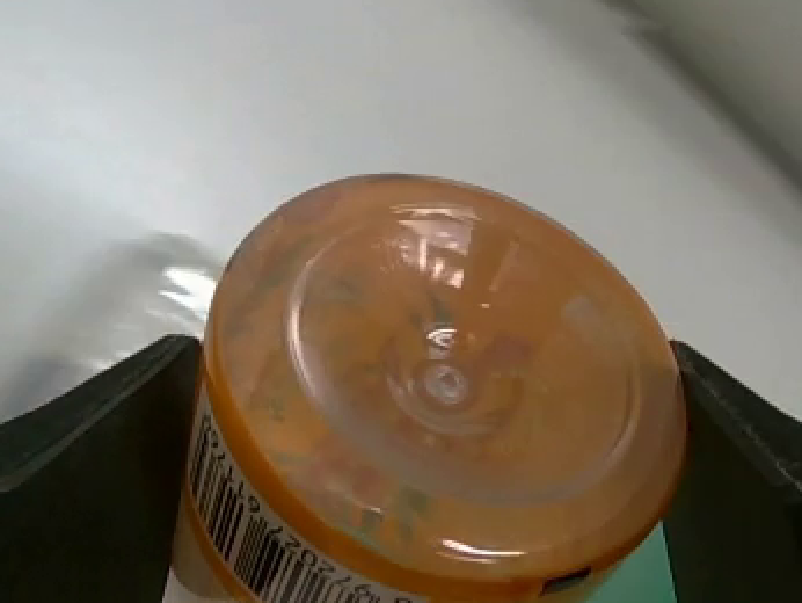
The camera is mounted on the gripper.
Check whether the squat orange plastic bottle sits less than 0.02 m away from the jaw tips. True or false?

False

